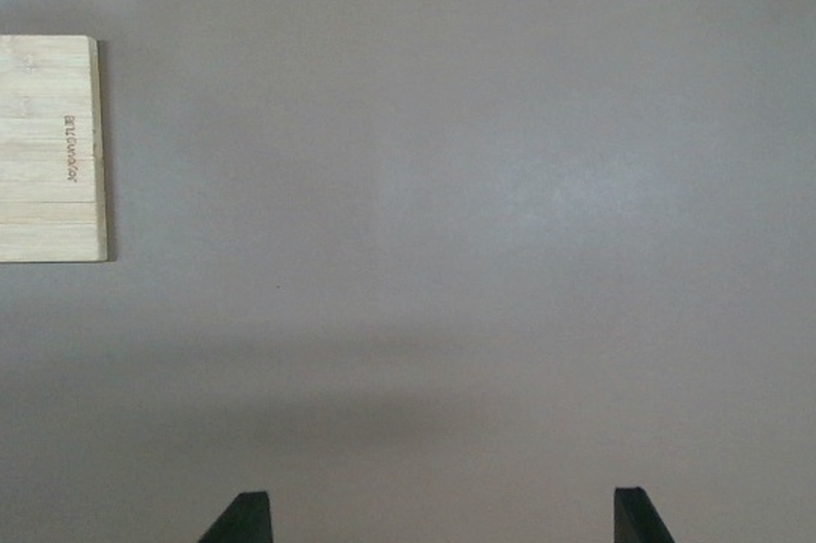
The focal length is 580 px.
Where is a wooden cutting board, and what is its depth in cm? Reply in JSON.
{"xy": [50, 131], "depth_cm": 61.2}
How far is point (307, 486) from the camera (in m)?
0.659
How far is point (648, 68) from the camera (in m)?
0.638
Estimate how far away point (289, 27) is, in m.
0.628
